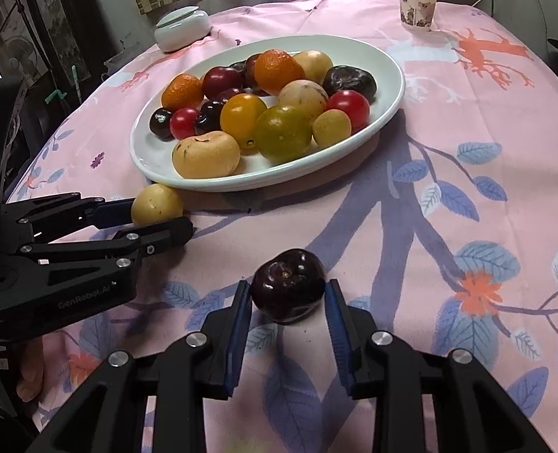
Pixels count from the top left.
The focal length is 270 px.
**State how much farther from the camera point 176,71 is than point 300,307. (in cm) Just the number.**
26.8

**Please tell me the depth of point 228,337 as seen from the camera. (in cm) Just the number.**
8.4

**So how far away from us is point 150,140 in this picture? (in cm) Just the number.**
23.1

**Find the distance between point 413,67 and the camera. (in cm) Just the number.**
24.0

**Give the 3D distance separating point 473,210 and point 300,307. (in cm) Just the number.**
12.1

**is point 111,270 nearer to camera compared to point 473,210
(yes/no)**
yes

